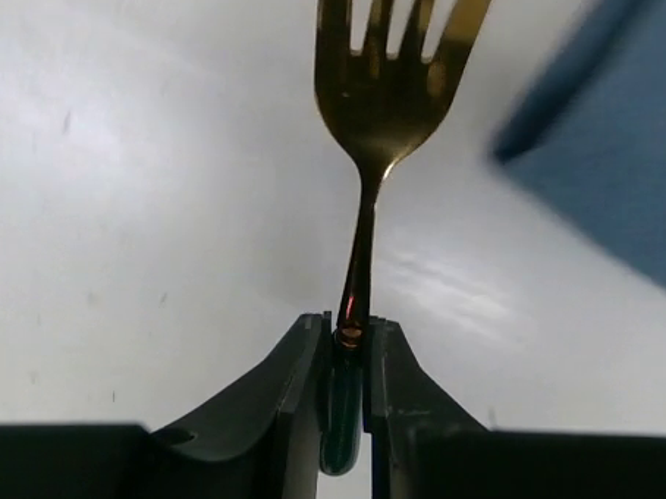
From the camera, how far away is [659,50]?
18.6cm

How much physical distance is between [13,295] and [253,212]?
0.324ft

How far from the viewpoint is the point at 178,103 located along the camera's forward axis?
7.67 inches

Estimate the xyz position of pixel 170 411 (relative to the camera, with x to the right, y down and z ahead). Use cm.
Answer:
(-7.3, 7.3, 26.1)

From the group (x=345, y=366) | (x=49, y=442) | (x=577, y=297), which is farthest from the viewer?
(x=577, y=297)

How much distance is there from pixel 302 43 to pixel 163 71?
0.149 ft

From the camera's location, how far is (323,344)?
0.134m

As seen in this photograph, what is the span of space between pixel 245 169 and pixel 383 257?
0.209 feet

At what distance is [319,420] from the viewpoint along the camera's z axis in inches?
5.35

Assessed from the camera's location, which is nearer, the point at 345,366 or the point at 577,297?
the point at 345,366

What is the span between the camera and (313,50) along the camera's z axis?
0.189 metres

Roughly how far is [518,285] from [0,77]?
203 millimetres

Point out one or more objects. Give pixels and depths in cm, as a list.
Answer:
- fork (377,71): 12.9 cm

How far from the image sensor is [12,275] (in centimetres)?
22.3

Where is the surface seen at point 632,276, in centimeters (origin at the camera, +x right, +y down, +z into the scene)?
(13.0, 1.2, 24.2)

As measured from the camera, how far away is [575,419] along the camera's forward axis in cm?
28.4

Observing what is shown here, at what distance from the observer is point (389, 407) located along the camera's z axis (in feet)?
0.285

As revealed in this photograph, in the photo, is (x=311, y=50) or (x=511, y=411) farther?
(x=511, y=411)
